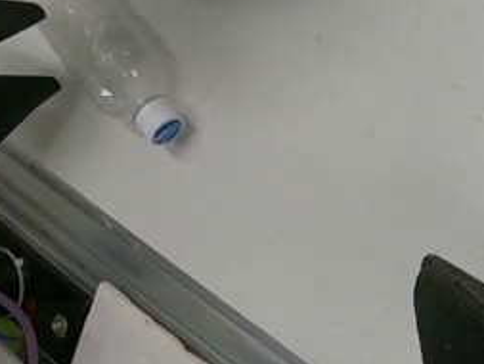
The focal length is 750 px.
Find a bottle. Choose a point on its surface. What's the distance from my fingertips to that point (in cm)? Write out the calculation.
Where the fingertips would meet: pixel (190, 263), depth ≈ 14.9 cm
Bottle: pixel (100, 39), depth ≈ 57.7 cm
Ahead = object depth - fingertip depth = 57.7 - 14.9 = 42.8 cm
Right of the fingertips ≈ -8.8 cm
Down from the fingertips ≈ -12.5 cm
Straight-line distance = √(ahead² + right² + down²) = √(42.8² + (-8.8)² + (-12.5)²) = 45.4 cm
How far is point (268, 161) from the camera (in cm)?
53.5
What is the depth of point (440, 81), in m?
0.456
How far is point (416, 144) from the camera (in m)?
0.466
